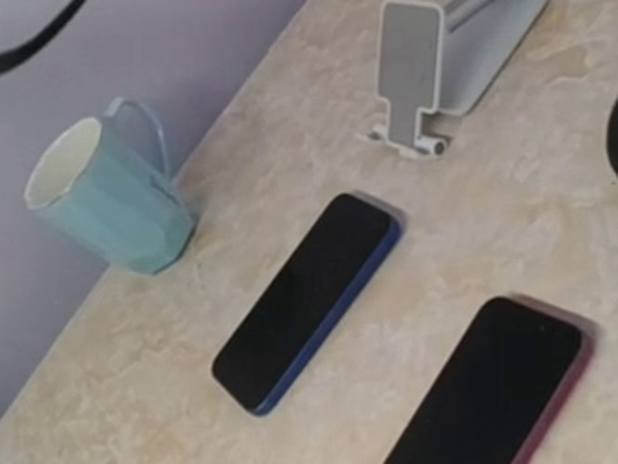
distance camera to pixel (434,248): 0.55 m
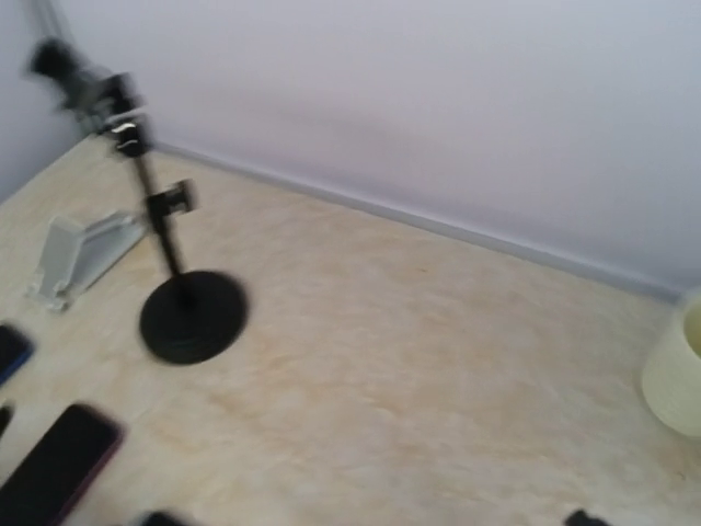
distance camera to pixel (374,37): 0.52 m
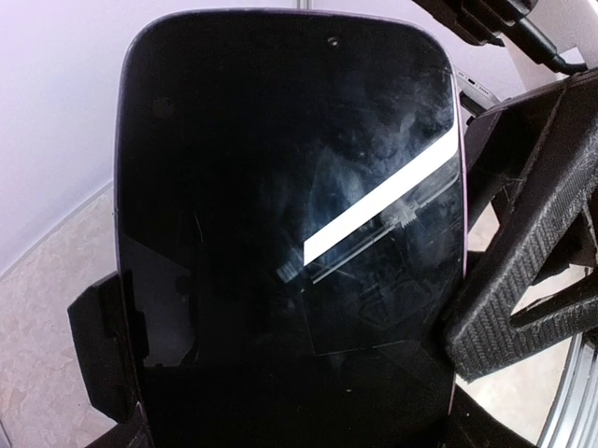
distance camera to pixel (57,202): 0.45 m
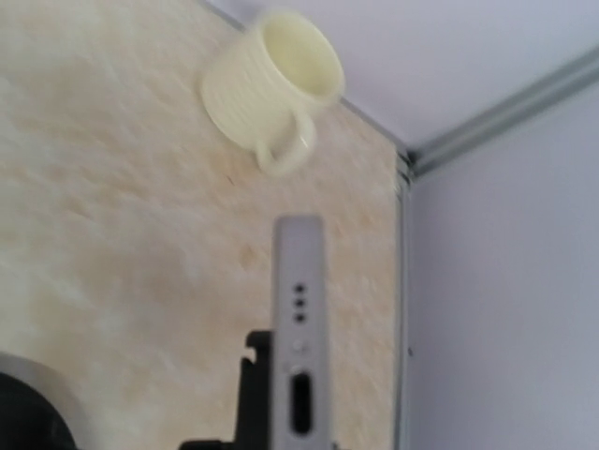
distance camera to pixel (409,397): 0.48 m
